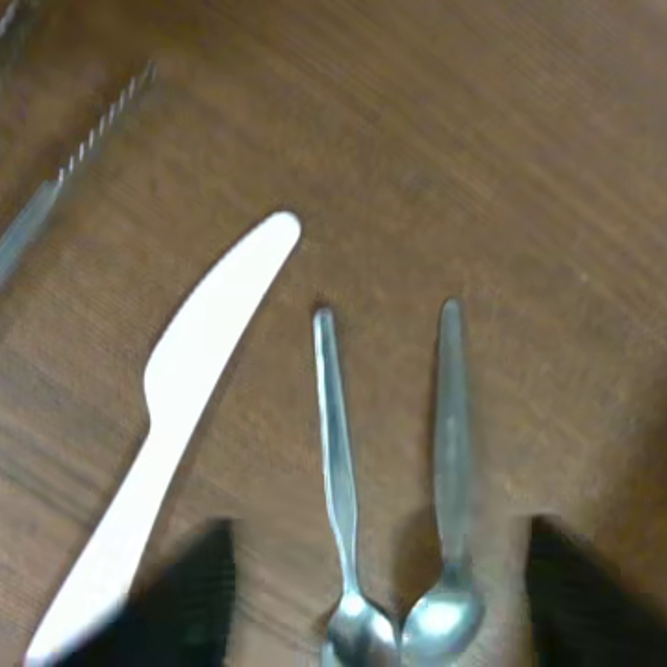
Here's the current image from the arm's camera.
Question: Could you tell me how far to the left or right the knife at (162,445) is from the fingers?
A: right by 74 mm
B: left by 74 mm
Answer: B

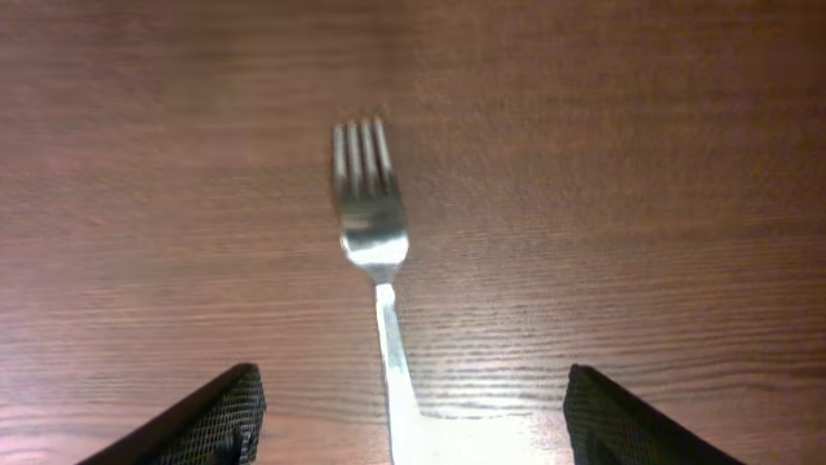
Question: Could you tell me how far to the left or right the steel fork at (373,258) is from the fingers? (Unit: mm)
Answer: Left by 15 mm.

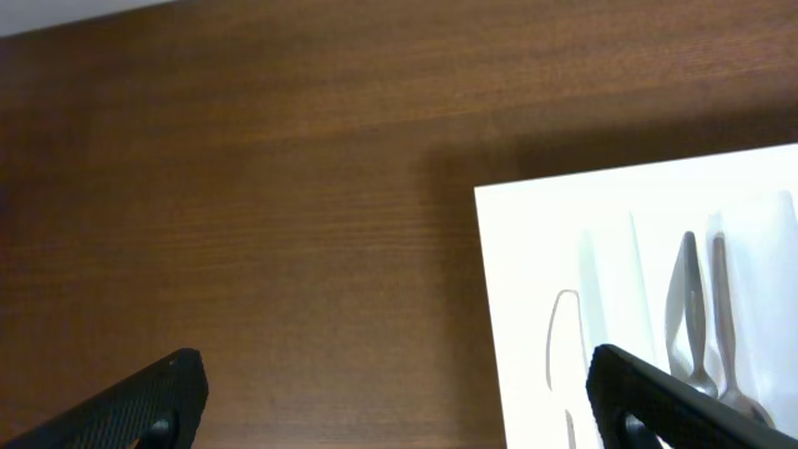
Question: Could you tell me how far to the left or right the tray at (536,250) is from the fingers?
A: left by 99 mm
B: right by 99 mm
Answer: B

